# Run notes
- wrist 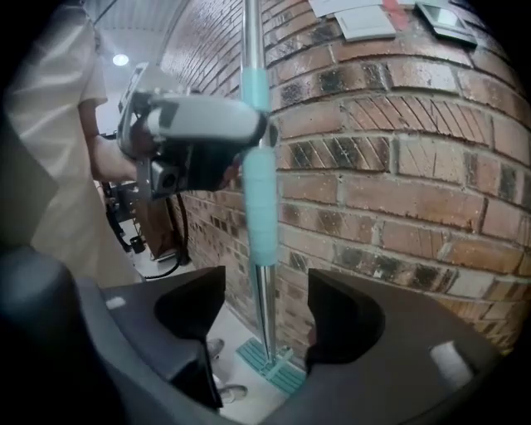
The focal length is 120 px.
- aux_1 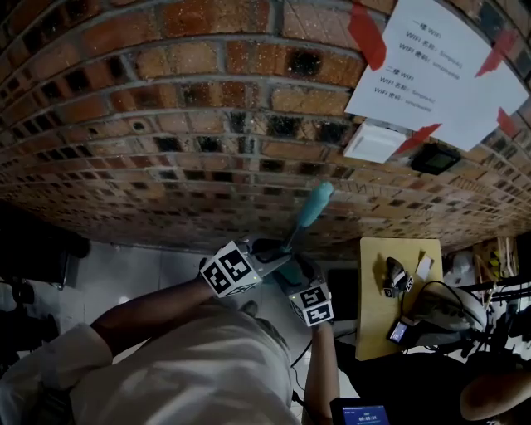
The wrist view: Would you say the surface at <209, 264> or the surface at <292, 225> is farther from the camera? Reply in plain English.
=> Between the surface at <209, 264> and the surface at <292, 225>, the greater distance from the camera belongs to the surface at <209, 264>.
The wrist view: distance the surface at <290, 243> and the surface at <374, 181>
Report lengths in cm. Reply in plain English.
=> distance from the surface at <290, 243> to the surface at <374, 181> is roughly 21.4 cm
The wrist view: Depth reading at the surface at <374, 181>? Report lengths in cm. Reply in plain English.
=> Along the camera's viewing axis, the surface at <374, 181> is 14.9 cm out.
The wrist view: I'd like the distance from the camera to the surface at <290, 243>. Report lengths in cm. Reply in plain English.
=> The surface at <290, 243> appears at a camera distance of 29.1 cm.
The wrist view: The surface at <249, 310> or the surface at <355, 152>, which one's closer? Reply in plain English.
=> Between the surface at <355, 152> and the surface at <249, 310>, the one closer to the camera is the surface at <355, 152>.
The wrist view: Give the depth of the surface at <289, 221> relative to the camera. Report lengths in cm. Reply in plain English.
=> Seen from the camera, the surface at <289, 221> lies at a depth of 27.8 cm.
